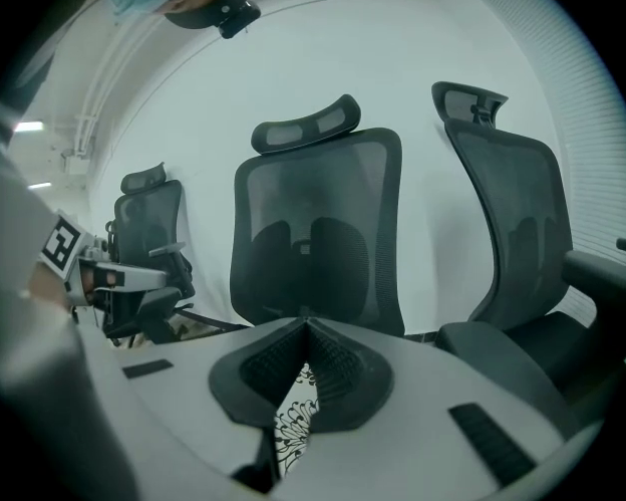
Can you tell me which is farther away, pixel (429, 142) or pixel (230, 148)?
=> pixel (230, 148)
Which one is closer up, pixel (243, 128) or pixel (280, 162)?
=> pixel (280, 162)
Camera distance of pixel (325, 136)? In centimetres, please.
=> 37.1
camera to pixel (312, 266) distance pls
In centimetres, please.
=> 34.8
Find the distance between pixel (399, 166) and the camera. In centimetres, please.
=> 29.4
